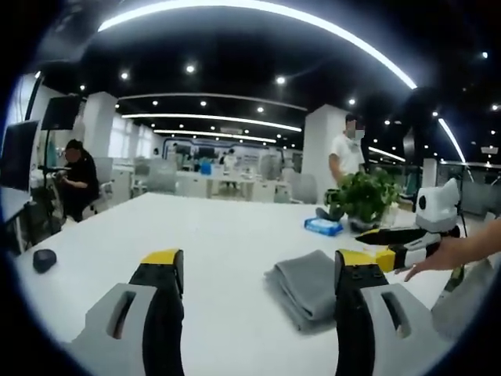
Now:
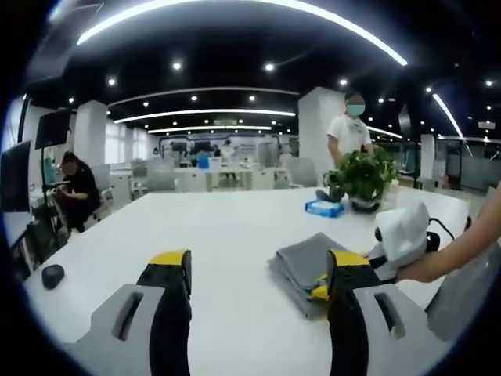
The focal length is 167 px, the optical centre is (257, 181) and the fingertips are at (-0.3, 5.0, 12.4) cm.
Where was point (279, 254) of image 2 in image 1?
[278, 267]
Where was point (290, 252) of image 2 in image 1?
[288, 266]
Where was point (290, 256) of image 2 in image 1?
[288, 270]
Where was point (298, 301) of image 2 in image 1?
[293, 314]
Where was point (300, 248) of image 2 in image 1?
[299, 263]
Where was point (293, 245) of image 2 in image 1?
[291, 259]
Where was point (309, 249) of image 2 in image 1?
[307, 265]
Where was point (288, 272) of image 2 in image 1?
[285, 286]
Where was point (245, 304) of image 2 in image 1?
[240, 313]
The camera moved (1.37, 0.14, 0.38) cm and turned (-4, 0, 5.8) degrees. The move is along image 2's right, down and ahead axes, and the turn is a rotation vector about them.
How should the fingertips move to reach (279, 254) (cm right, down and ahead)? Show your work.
Same point in image 1: (278, 267)
Lens distortion: small
With the camera's turn undone = (278, 267) rotated by (4, 0, -5.8) degrees = (285, 250)
Disparity in x = 285 − 279 = 6 px, too small to triangulate
Estimated depth ≈ 32.1 cm
Right of the camera ≈ 4.7 cm
Down from the camera ≈ 15.1 cm
Offset = (right, down, depth) − fingertips = (4.7, 15.1, 32.1) − (-0.3, 5.0, 12.4) = (5.0, 10.1, 19.7) cm
Would closing now pinch that exact spot? no
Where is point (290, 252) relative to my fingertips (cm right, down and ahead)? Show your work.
Same point in image 1: (288, 266)
Lens distortion: too large to triangulate
Estimated depth ≈ 32.2 cm
Right of the camera ≈ 6.9 cm
Down from the camera ≈ 14.9 cm
Offset = (right, down, depth) − fingertips = (6.9, 14.9, 32.2) − (-0.3, 5.0, 12.4) = (7.2, 9.9, 19.8) cm
Would closing now pinch that exact spot? no
